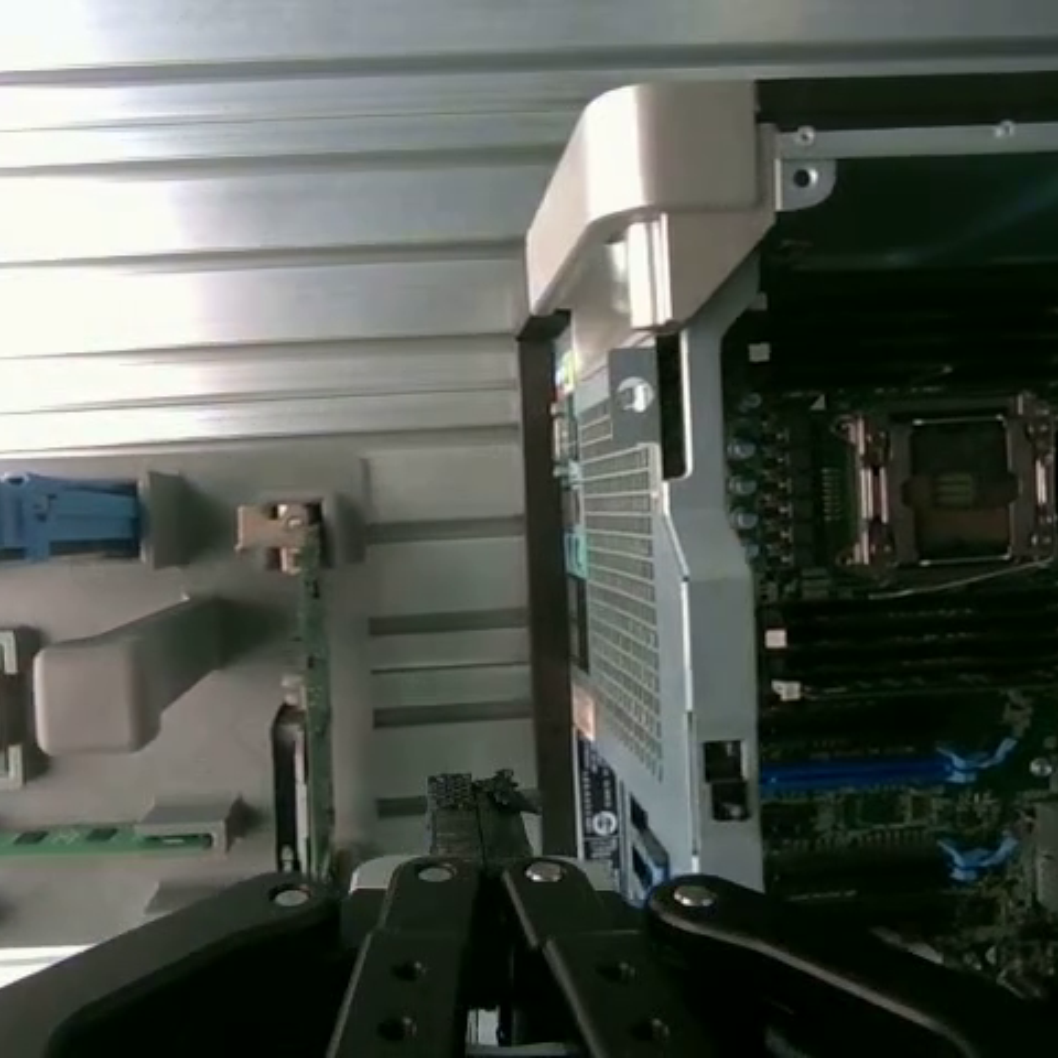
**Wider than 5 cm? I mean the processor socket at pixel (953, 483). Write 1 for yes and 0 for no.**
1

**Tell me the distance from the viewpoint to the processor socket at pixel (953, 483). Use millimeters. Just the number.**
360

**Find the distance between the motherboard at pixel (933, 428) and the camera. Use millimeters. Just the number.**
359

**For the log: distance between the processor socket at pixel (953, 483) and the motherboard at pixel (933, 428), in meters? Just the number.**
0.025

